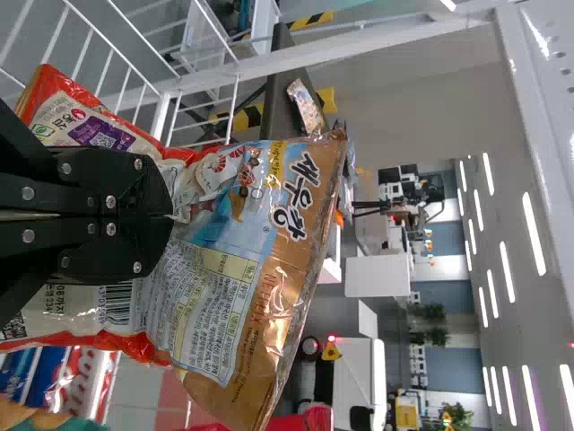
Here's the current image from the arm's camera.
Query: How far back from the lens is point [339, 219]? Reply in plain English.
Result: It's 5 feet away.
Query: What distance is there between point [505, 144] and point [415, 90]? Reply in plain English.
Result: Around 2 feet.
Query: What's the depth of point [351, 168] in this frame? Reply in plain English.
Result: It's roughly 6 feet from the lens.
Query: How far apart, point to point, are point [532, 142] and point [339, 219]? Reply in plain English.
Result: Close to 5 feet.
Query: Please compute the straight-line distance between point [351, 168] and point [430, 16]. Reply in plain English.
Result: ~5 feet
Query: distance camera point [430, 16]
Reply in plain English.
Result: 1 foot from the camera.
